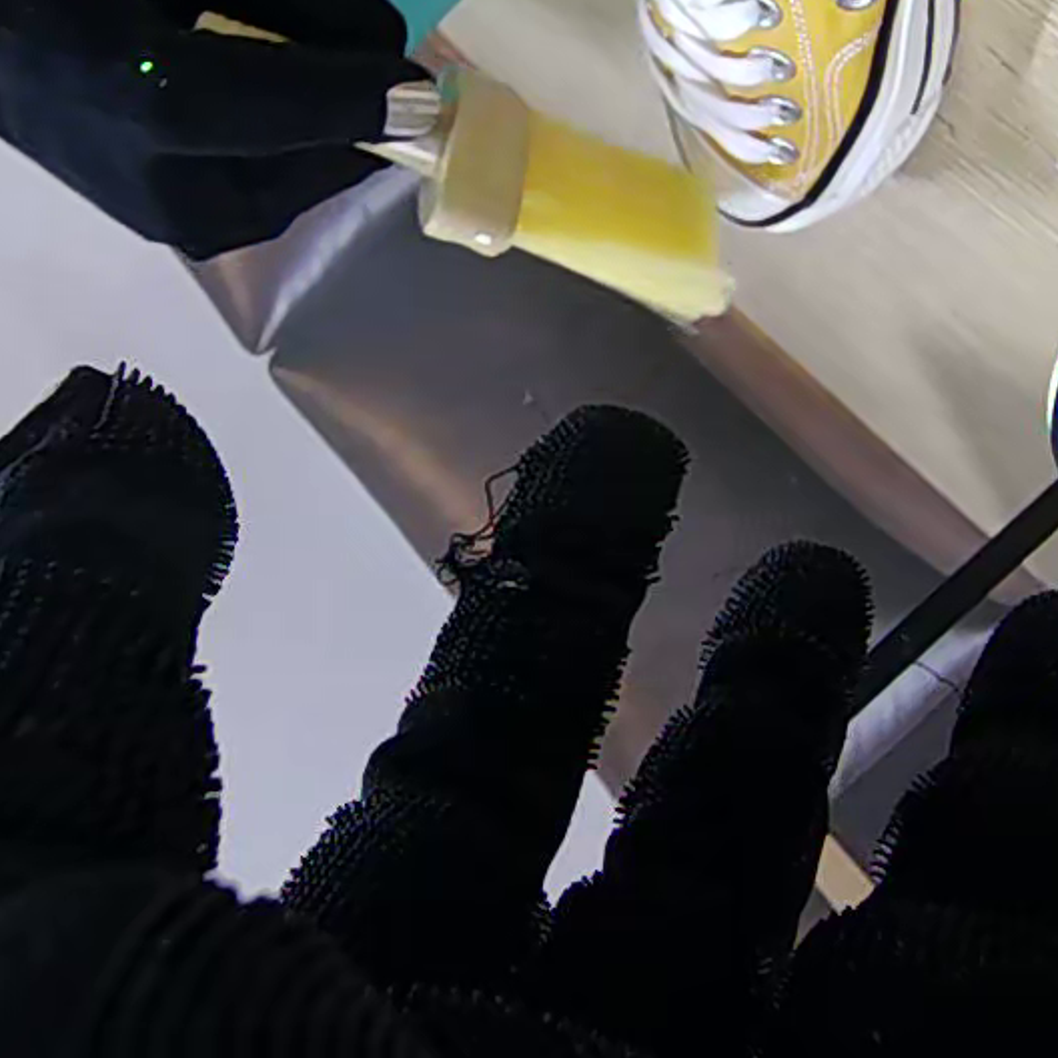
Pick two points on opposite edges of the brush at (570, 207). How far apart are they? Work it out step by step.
True size ≈ 8.5 cm
Endpoints: (439, 146), (733, 284)
Apparent size = √((733 − 439)² + (284 − 146)²) = 325 px
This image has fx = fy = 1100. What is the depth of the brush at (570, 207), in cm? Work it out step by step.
Distance from the camera = focal length × true size ÷ apparent size = 1100 × 8.5 ÷ 325 = 28.8 cm
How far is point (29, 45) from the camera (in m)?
0.244
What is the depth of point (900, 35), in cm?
23.5
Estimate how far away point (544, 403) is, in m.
0.630
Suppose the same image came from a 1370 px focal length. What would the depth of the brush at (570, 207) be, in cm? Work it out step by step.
Distance from the camera = focal length × true size ÷ apparent size = 1370 × 8.5 ÷ 325 = 35.8 cm
